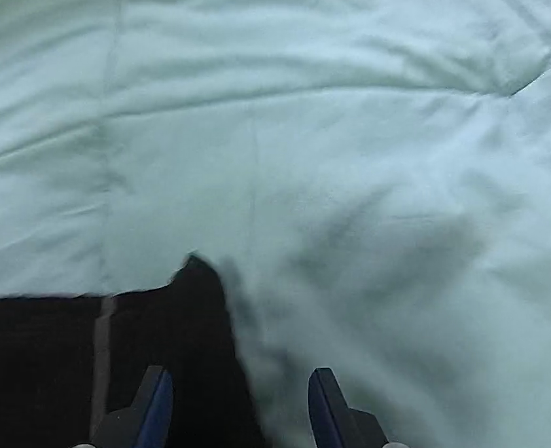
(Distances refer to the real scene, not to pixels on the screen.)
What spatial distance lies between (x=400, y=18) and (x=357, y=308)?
0.885 feet

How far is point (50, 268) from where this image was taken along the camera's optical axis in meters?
0.262

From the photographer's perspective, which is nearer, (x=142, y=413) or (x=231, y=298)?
(x=142, y=413)

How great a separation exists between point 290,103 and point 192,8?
0.587ft

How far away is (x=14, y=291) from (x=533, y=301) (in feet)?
1.155

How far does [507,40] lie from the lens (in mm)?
259

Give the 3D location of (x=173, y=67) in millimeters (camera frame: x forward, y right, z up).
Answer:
(334, -88, 142)

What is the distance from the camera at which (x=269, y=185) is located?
26.7 centimetres

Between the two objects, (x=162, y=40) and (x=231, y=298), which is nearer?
(x=231, y=298)

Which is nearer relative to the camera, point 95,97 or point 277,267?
point 277,267

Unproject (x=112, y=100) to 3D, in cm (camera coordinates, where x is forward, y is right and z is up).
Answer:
(32.9, -14.3, 11.4)

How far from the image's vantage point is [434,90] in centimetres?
27.5

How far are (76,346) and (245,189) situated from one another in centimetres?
14.8

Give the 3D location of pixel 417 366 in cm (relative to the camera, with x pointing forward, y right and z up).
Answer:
(20.3, 8.0, -7.6)

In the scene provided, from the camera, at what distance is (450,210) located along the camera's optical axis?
23.4 cm

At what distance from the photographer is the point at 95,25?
384 millimetres

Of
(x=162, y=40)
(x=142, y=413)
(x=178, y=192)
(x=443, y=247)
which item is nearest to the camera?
(x=142, y=413)

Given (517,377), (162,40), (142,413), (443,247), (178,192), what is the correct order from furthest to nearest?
(162,40)
(178,192)
(443,247)
(517,377)
(142,413)

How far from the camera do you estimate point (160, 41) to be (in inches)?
13.92

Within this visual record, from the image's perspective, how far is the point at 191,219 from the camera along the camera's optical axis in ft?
0.870

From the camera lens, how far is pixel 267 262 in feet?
0.804

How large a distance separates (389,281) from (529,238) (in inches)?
3.68

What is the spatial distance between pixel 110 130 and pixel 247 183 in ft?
0.448
